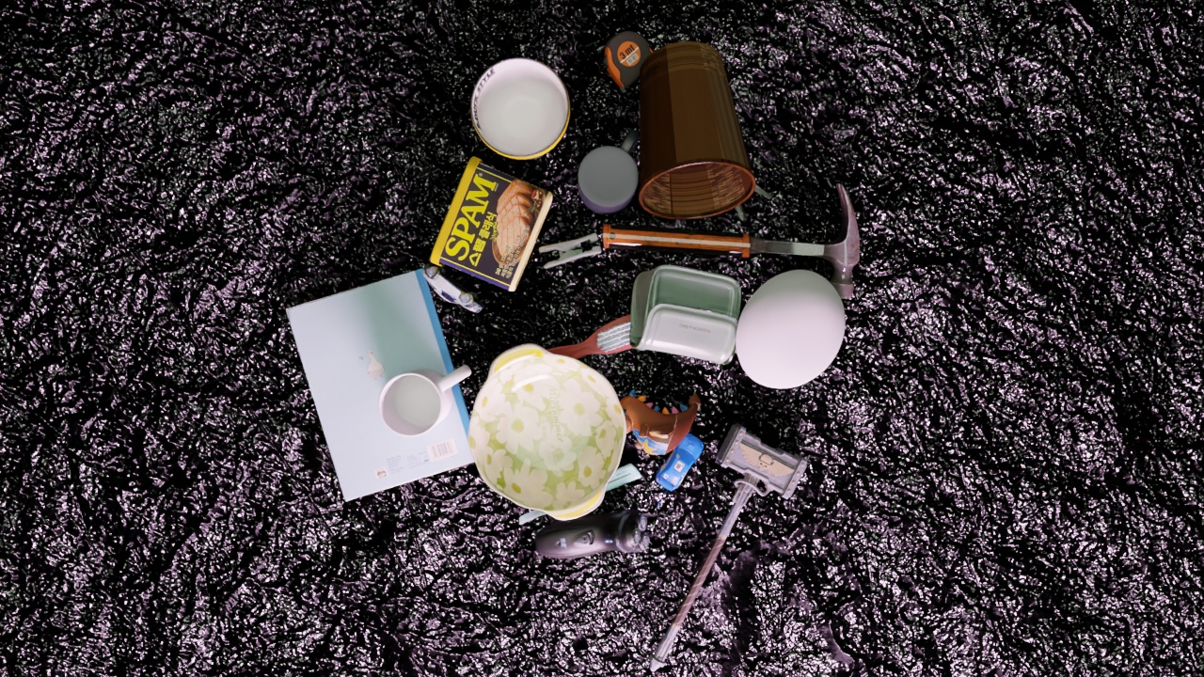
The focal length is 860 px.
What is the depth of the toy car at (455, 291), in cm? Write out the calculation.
Edge pixels: (422, 268), (479, 312)
Physical size parallel to the image plane ≈ 8.8 cm
Apparent size = √((479 − 422)² + (312 − 268)²) = 72 px
Depth = focal length × physical size / apparent size = 860 × 8.8 / 72 = 105.1 cm
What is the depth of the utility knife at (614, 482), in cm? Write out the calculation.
Edge pixels: (521, 525), (638, 469)
Physical size parallel to the image plane ≈ 16.3 cm
Apparent size = √((638 − 521)² + (525 − 469)²) = 130 px
Depth = focal length × physical size / apparent size = 860 × 16.3 / 130 = 107.8 cm
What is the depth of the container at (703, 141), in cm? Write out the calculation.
Edge pixels: (696, 42), (696, 218)
Physical size parallel to the image plane ≈ 20.6 cm
Apparent size = 218 − 42 = 176 px
Depth = focal length × physical size / apparent size = 860 × 20.6 / 176 = 100.7 cm
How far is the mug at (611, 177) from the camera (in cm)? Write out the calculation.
Edge pixels: (637, 131), (594, 212)
Physical size parallel to the image plane ≈ 11.0 cm
Apparent size = √((637 − 594)² + (212 − 131)²) = 92 px
Depth = focal length × physical size / apparent size = 860 × 11.0 / 92 = 102.8 cm
